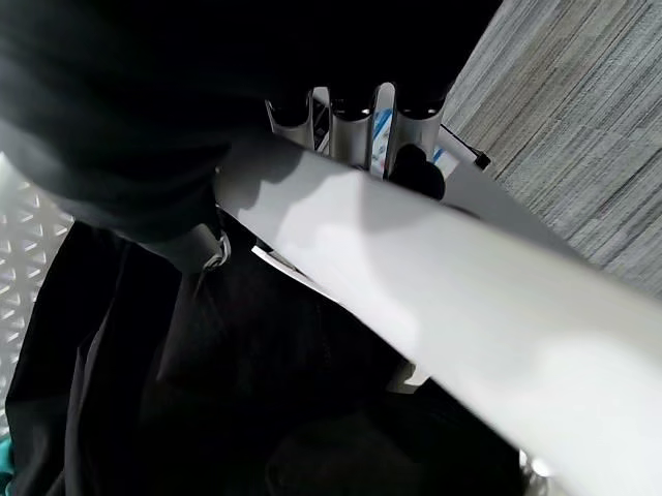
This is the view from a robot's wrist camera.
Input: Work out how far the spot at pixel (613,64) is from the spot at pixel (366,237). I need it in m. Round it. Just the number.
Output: 1.12
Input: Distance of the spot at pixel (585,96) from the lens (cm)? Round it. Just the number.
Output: 82
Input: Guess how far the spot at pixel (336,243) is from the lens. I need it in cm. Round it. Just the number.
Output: 7
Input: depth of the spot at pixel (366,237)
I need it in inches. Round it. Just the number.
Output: 3
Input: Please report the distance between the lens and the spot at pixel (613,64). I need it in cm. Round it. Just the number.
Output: 78
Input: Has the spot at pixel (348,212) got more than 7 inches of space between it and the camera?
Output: nope
